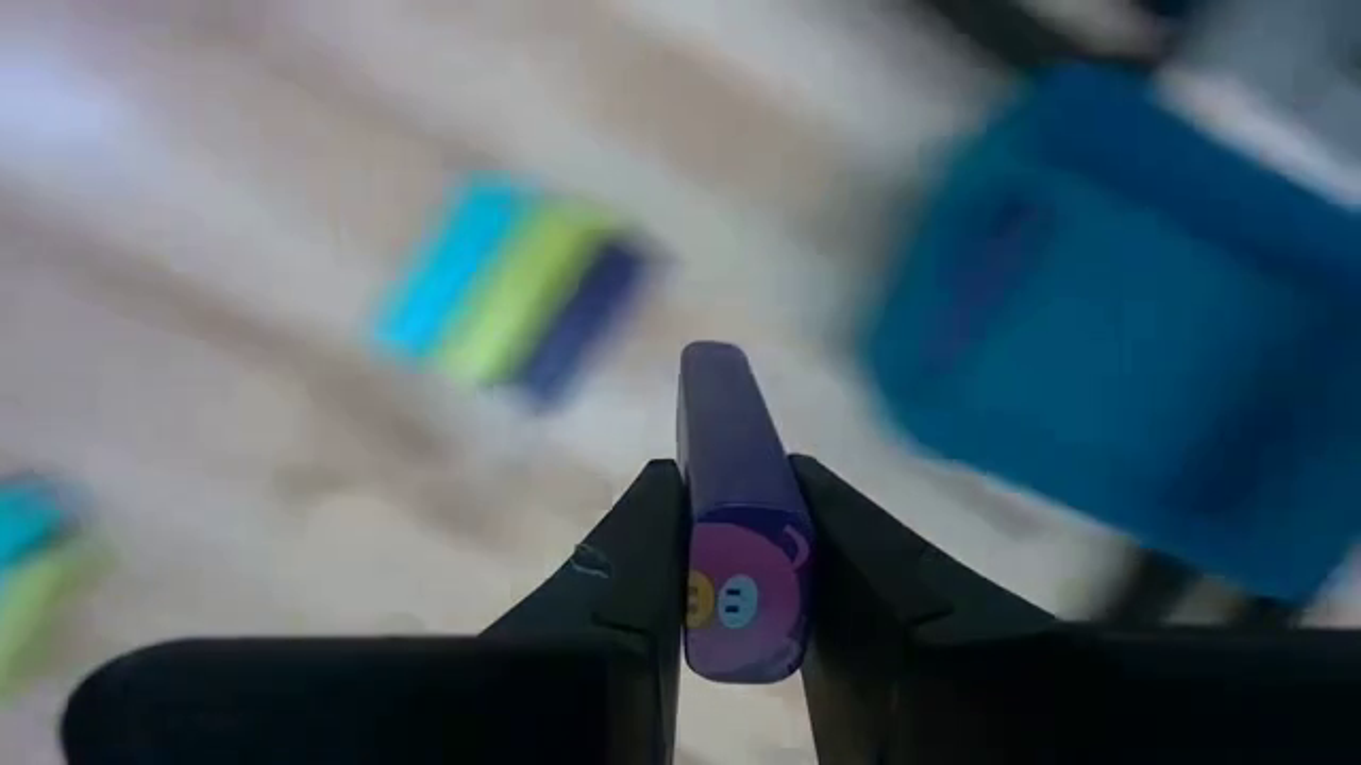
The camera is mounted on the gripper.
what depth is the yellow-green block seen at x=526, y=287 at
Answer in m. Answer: About 0.267 m from the camera.
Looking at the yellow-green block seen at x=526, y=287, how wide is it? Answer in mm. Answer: Just about 30 mm.
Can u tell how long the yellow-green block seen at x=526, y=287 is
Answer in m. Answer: I make the yellow-green block seen at x=526, y=287 about 0.083 m.
